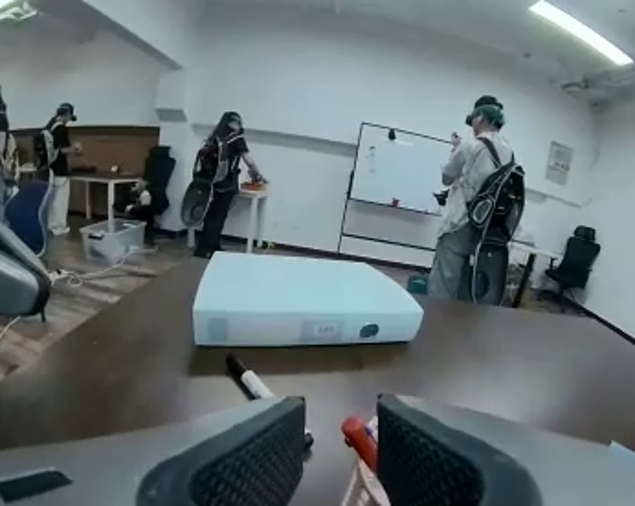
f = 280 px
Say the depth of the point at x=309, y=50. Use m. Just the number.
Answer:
2.812
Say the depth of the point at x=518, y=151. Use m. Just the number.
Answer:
2.889
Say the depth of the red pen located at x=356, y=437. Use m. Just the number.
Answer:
0.128
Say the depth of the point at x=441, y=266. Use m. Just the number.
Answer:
1.691
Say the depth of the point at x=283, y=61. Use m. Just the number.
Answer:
2.856
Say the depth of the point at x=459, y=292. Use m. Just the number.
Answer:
1.601
